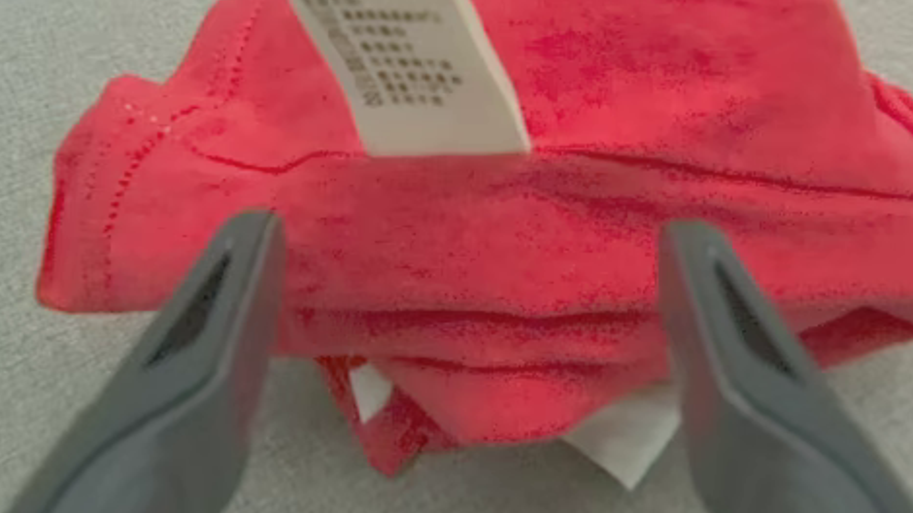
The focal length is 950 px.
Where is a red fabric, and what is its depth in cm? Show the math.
Location: (471, 263)
Edge pixels: (38, 288), (862, 68)
Apparent size = sqrt((862 - 38)^2 + (288 - 68)^2) = 853 px
True size ≈ 13.6 cm
Distance from the camera = focal length * true size / apparent size = 950 * 13.6 / 853 = 15.1 cm
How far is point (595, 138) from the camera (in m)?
0.14
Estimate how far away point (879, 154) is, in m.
0.15
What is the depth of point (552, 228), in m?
0.14
